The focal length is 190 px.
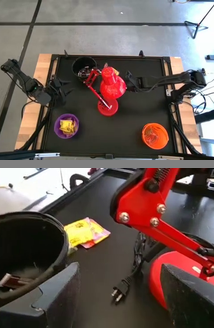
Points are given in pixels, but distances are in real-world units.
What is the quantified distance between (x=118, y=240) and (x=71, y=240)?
11.7 centimetres

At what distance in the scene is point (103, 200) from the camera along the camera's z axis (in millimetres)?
624

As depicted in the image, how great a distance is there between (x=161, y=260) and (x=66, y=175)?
8.688 ft

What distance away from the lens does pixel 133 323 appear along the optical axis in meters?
0.328

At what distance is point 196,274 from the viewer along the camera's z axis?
0.369 meters

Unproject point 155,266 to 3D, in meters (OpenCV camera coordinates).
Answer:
(0.096, 0.037, 0.390)

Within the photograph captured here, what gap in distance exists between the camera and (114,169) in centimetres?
78.5

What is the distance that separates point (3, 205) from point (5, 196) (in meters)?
0.254

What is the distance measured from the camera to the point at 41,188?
8.161 feet

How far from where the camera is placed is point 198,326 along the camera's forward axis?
7.3 cm

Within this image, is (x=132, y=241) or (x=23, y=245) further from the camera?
(x=132, y=241)

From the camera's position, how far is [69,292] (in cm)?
8.6

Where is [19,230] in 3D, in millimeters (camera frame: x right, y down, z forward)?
(-158, -33, 336)

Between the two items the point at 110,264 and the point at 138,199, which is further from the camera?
the point at 110,264

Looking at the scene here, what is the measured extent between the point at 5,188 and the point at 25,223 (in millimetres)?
2604

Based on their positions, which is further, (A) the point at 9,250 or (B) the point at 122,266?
(B) the point at 122,266

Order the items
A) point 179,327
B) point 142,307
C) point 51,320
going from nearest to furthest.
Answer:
point 51,320 → point 179,327 → point 142,307

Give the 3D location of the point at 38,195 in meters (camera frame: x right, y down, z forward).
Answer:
(-0.875, -0.674, 2.368)

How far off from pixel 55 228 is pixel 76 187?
0.396m

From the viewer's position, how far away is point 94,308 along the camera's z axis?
13.57 inches

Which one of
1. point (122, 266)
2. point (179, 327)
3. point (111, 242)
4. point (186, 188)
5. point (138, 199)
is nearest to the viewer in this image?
point (179, 327)

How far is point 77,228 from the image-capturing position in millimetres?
485

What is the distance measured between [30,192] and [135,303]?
8.079 ft
